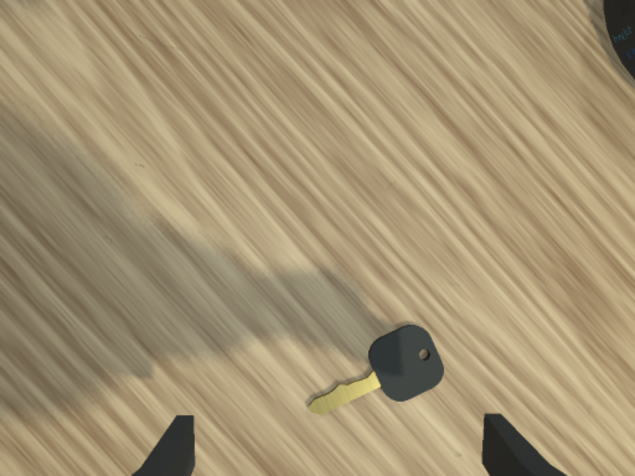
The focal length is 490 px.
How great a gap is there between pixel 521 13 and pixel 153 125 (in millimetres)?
149

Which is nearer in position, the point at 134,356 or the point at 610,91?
the point at 134,356

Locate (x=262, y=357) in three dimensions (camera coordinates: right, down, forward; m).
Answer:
(-0.020, 0.043, 0.178)

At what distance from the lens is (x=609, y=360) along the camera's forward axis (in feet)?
0.62

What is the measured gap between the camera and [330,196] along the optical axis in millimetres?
184

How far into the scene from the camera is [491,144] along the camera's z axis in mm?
190

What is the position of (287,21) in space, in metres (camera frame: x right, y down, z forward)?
(-0.011, -0.082, 0.187)

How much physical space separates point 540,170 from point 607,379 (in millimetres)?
83

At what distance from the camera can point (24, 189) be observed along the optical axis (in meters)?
0.18

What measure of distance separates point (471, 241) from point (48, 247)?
0.504ft

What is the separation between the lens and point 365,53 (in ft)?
0.62

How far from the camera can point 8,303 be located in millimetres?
173

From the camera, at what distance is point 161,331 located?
17.6cm

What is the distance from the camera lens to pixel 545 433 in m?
0.18

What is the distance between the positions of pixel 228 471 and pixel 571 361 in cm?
13.2

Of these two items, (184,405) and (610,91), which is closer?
(184,405)
